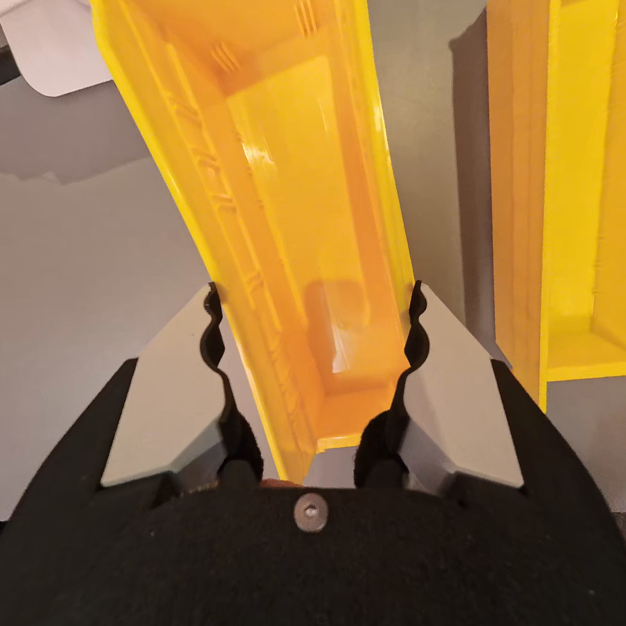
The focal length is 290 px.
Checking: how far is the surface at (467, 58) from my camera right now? 21.2 cm
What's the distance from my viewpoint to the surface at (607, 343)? 23.9 cm
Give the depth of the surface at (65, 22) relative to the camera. 24.5 cm
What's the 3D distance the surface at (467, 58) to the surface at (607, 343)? 25.4 cm
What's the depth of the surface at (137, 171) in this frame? 28.2 cm
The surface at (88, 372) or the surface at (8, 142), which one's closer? the surface at (8, 142)
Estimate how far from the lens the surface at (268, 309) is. 19.6 cm
